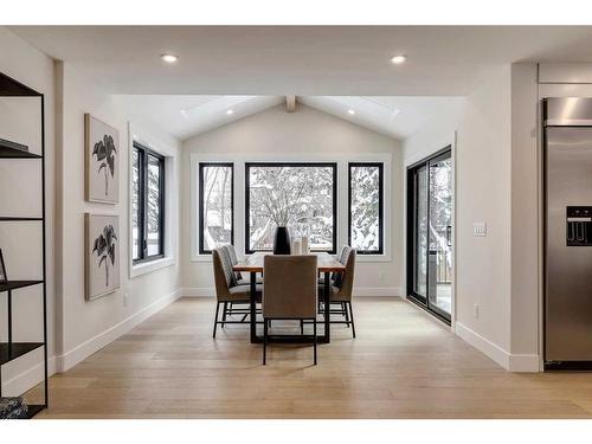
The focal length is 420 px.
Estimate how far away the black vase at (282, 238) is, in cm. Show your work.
Opposite edges: (281, 225), (281, 254)
Physical span: about 30.7 cm
Span in pixels = 254 - 225 = 29 px
Distance = focal length * physical span / span in pixels = 420 * 30.7 / 29 = 444.6 cm
